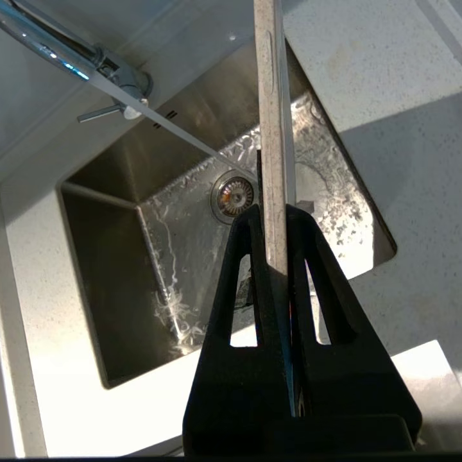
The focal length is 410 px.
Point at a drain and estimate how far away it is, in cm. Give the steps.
Pixel: (234, 191)
Opposite edges: (213, 211), (247, 180)
Size in the image = sqrt((247 - 213)**2 + (211 - 180)**2) = 46 px
Real size ~ 10.8 cm
Depth = focal length * real size / size in the image = 410 * 10.8 / 46 = 96.3 cm
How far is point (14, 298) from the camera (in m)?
0.841
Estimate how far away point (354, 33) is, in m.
0.589
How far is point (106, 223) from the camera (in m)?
0.952
